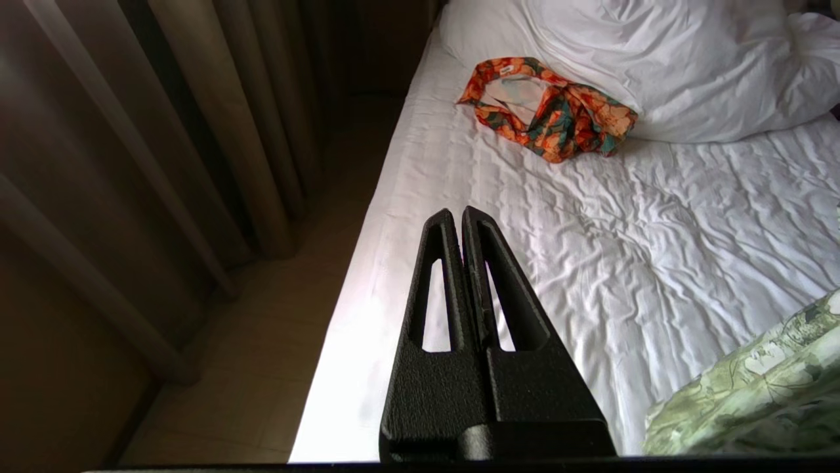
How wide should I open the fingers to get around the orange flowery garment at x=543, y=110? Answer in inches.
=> about 7.7 in
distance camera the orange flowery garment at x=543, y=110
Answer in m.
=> about 1.033 m
